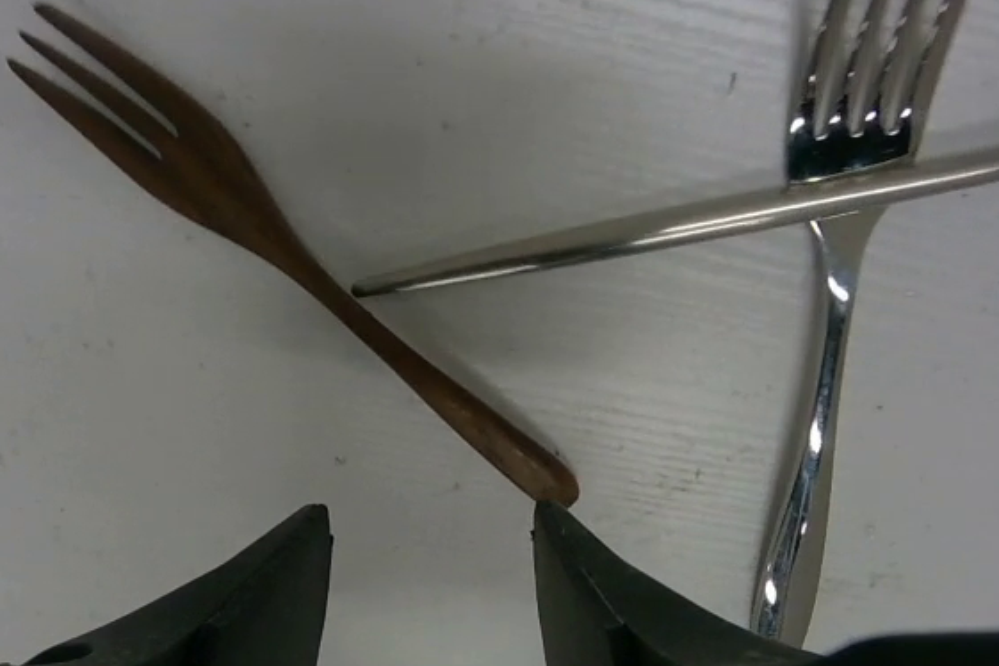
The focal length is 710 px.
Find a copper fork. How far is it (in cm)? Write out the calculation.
Location: (186, 159)
Endpoints: (56, 48), (578, 490)
Size in the image = √((578 − 56)² + (490 − 48)²) = 684 px
True size ≈ 16.0 cm
Depth = focal length × true size ÷ size in the image = 710 × 16.0 ÷ 684 = 16.6 cm
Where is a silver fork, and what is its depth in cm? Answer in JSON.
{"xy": [857, 120], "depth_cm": 14.3}
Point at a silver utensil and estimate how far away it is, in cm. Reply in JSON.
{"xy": [763, 209], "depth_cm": 15.3}
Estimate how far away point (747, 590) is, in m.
0.200
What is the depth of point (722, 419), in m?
0.177
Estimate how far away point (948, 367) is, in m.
0.165
